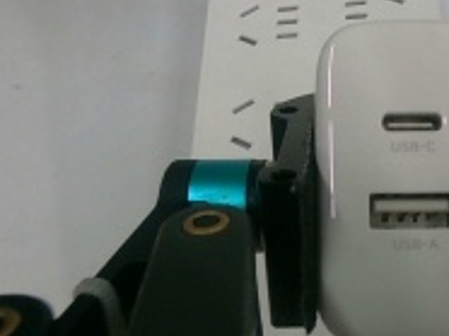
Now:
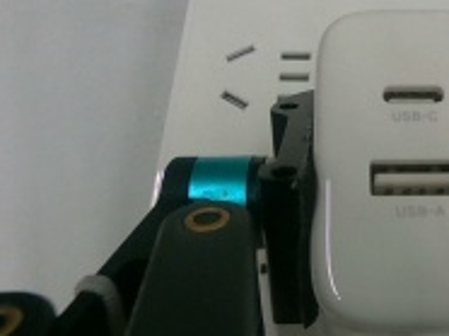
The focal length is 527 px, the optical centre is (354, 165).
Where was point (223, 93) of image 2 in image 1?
[232, 138]
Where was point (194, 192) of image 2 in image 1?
on the gripper
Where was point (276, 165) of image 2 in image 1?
on the gripper
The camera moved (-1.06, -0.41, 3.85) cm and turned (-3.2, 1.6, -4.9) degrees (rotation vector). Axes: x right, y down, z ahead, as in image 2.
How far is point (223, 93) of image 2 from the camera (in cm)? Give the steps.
In image 1: (232, 138)
Lens distortion: small
With the camera's turn undone = (232, 138) rotated by (3.2, -1.6, 4.9) degrees = (220, 97)
Disparity in y = 97 - 93 = 4 px, too small to triangulate
Depth by eye ~ 13.1 cm
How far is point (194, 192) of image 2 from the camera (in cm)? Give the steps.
In image 1: it moves with the camera, so can't triangulate
Depth by eye ~ 8.9 cm
